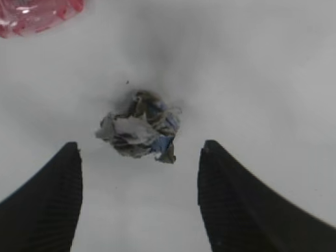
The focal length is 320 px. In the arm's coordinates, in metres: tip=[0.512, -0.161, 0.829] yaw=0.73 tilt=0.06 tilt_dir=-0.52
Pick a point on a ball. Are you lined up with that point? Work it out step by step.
Ball: pixel (139, 130)
Going straight down, the gripper lands at: (138, 136)
Error right in the image ≈ 0.000 m
Error up in the image ≈ 0.005 m
Image right, in the arm's axes = (cos(yaw), sin(yaw)) = (cos(0.73), sin(0.73)) = (0.745, 0.667)
Image up, in the arm's axes = (-sin(yaw), cos(yaw)) = (-0.667, 0.745)
Move = error right × image right + error up × image up = 0.000 × (0.745, 0.667) + 0.005 × (-0.667, 0.745) = (-0.003, 0.004) m
New position = tip + move = (0.512, -0.161) + (-0.003, 0.004) = (0.509, -0.157) m
Length of the move = √((-0.003)² + 0.004²) = 0.005 m
Lined up (within 0.02 m)? 0.005 < 0.02, so yes
